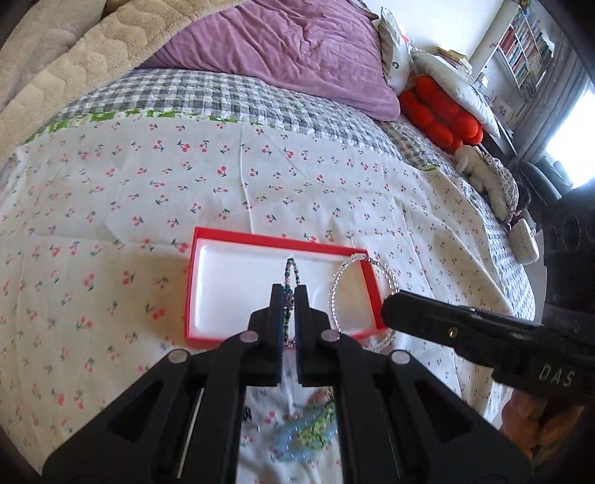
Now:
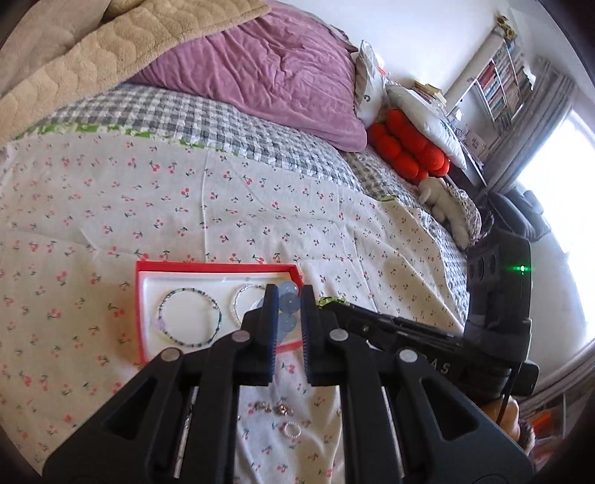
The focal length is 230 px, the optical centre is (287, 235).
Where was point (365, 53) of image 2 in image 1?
[386, 20]
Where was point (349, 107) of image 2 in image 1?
[379, 74]
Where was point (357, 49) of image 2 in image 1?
[378, 16]
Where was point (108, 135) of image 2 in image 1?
[127, 120]
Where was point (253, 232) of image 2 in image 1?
[302, 209]
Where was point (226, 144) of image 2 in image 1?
[260, 117]
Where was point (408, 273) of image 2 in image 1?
[456, 247]
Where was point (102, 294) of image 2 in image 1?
[138, 295]
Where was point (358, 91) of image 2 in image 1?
[386, 59]
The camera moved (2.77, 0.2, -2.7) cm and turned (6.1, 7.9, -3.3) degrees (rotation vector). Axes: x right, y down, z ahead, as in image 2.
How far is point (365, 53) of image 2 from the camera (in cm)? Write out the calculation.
In image 1: (386, 20)
Lens distortion: too large to triangulate
Depth ~ 66.9 cm
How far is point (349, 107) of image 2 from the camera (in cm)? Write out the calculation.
In image 1: (379, 74)
Lens distortion: too large to triangulate
Depth ~ 68.3 cm
